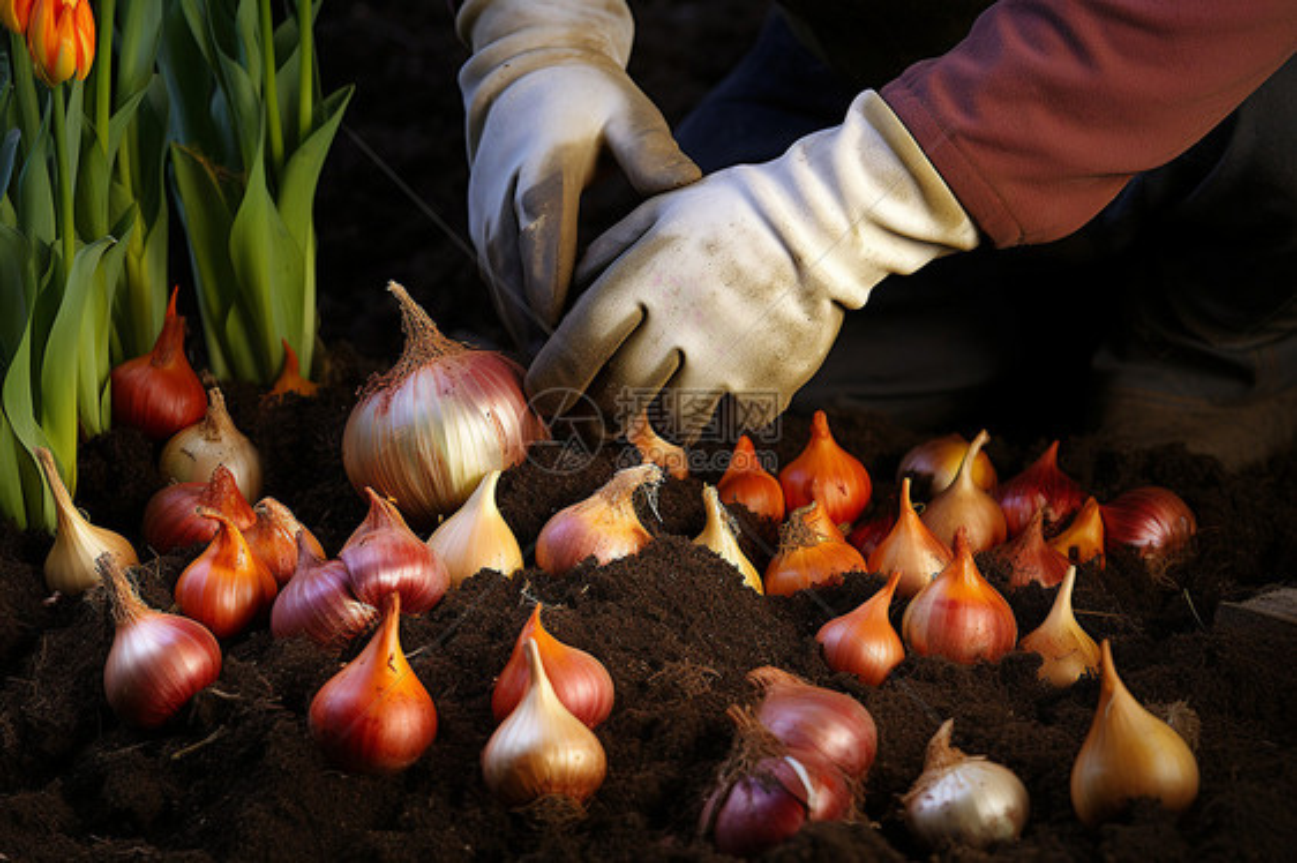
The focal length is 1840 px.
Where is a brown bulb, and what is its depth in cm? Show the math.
Position in the image: (910, 550)
Endpoints: (901, 481), (915, 594)
Span in the image = sqrt((915 - 901)^2 + (594 - 481)^2) = 114 px
True span ≈ 5.8 cm
Depth = focal length * true span / span in the image = 1840 * 5.8 / 114 = 93.6 cm
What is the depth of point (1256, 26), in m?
0.92
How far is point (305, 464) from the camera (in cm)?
105.8
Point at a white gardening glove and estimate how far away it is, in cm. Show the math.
Position in the image: (748, 275)
Endpoints: (541, 400), (933, 169)
Span in the image = sqrt((933 - 541)^2 + (400 - 169)^2) = 455 px
True span ≈ 23.6 cm
Depth = focal length * true span / span in the image = 1840 * 23.6 / 455 = 95.4 cm
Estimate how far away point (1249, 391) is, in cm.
121.5
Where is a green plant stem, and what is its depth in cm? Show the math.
Position in the image: (63, 183)
Endpoints: (58, 86), (65, 282)
Span in the image = sqrt((65 - 58)^2 + (282 - 86)^2) = 196 px
True span ≈ 10.0 cm
Depth = focal length * true span / span in the image = 1840 * 10.0 / 196 = 93.9 cm
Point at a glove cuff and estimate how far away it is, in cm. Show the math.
Position in the image: (868, 204)
Endpoints: (841, 125), (896, 273)
Span in the image = sqrt((896 - 841)^2 + (273 - 125)^2) = 158 px
True span ≈ 8.1 cm
Depth = focal length * true span / span in the image = 1840 * 8.1 / 158 = 94.3 cm
